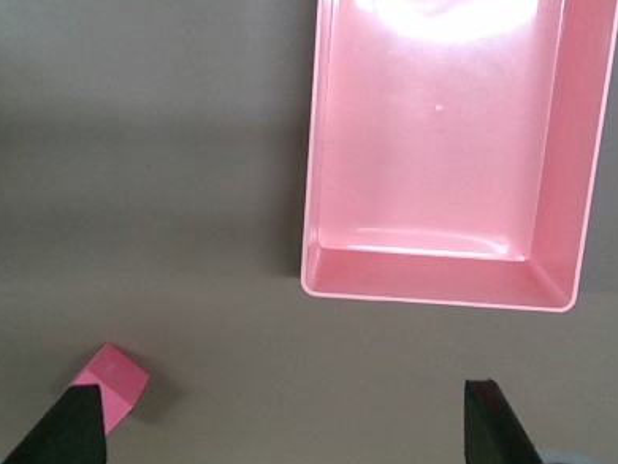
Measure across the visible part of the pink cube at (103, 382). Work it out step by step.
True size ≈ 6.1 cm
Endpoints: (86, 367), (131, 407)
Size in the image = √((131 − 86)² + (407 − 367)²) = 60 px
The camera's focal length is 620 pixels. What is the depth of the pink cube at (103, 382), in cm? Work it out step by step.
Depth = focal length × true size / size in the image = 620 × 6.1 / 60 = 63.0 cm
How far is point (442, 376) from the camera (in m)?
0.66
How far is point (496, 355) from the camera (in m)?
0.65
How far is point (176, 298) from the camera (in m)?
0.65
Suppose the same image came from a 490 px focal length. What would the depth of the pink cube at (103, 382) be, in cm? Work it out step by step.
Depth = focal length × true size / size in the image = 490 × 6.1 / 60 = 49.8 cm
